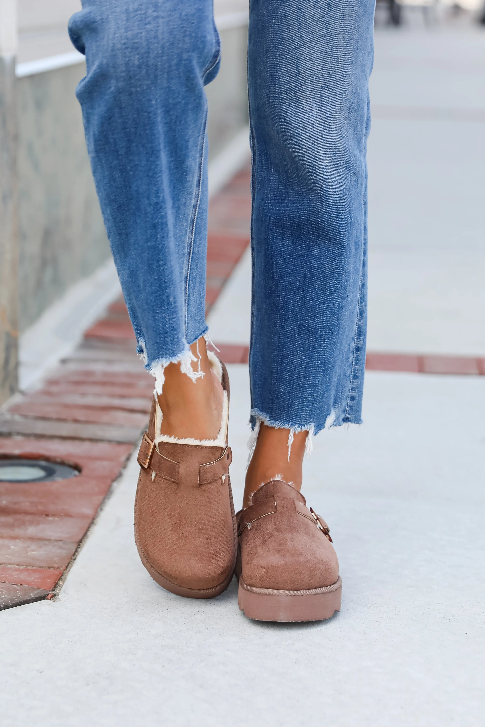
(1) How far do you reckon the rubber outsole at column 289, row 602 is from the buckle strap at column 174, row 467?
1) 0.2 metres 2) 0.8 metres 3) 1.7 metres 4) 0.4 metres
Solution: 1
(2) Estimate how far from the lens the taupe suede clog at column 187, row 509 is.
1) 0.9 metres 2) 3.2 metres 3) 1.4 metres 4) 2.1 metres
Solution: 3
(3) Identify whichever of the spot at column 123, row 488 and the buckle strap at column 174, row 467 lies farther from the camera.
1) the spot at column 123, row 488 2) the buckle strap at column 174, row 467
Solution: 1
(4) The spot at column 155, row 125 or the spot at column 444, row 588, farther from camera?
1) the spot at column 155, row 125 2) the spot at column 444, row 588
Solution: 2
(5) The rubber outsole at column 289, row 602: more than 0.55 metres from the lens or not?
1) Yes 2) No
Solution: 1
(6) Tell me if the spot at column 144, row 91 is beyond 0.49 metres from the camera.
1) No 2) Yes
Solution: 2
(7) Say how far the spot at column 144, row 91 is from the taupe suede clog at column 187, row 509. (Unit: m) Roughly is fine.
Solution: 0.4 metres
